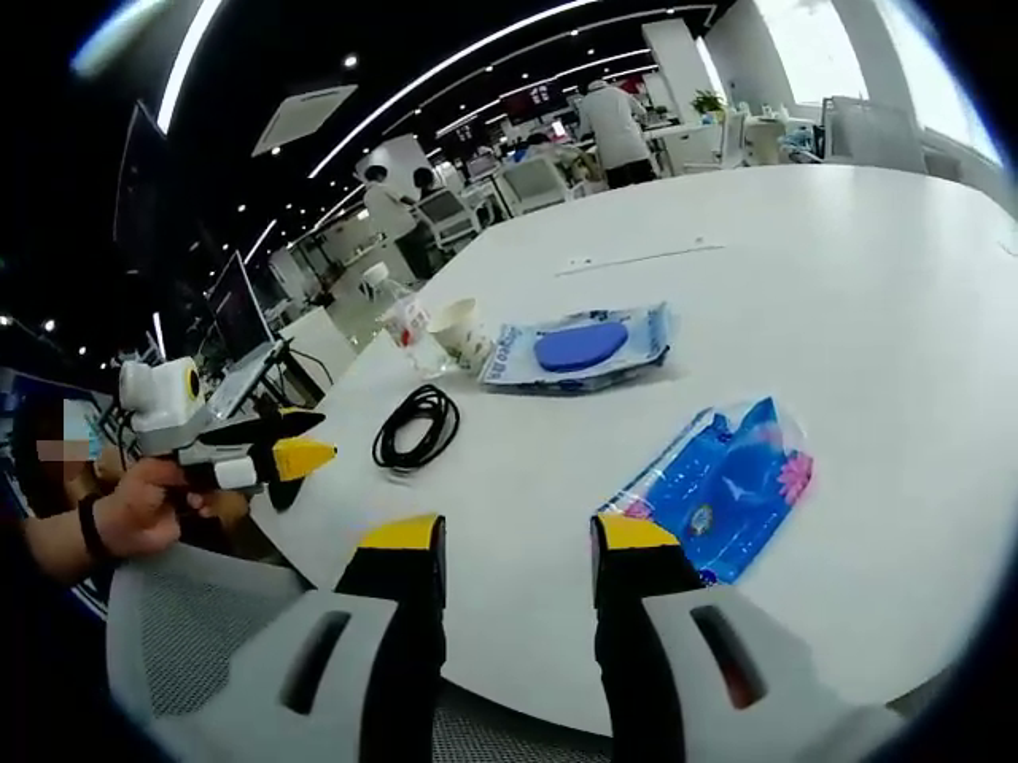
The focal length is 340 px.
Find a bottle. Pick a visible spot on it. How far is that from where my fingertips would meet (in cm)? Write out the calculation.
Where the fingertips would meet: at (542, 513), depth ≈ 12.8 cm
Bottle: at (404, 318), depth ≈ 41.3 cm
Ahead = object depth − fingertip depth = 41.3 − 12.8 = 28.5 cm
Right of the fingertips ≈ -15.2 cm
Down from the fingertips ≈ -12.9 cm
Total distance = √(ahead² + right² + down²) = √(28.5² + (-15.2)² + (-12.9)²) = 34.8 cm
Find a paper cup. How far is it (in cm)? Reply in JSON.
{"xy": [454, 326], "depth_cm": 38.0}
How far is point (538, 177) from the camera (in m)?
2.09
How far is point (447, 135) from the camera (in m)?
2.94
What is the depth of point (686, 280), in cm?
38.6
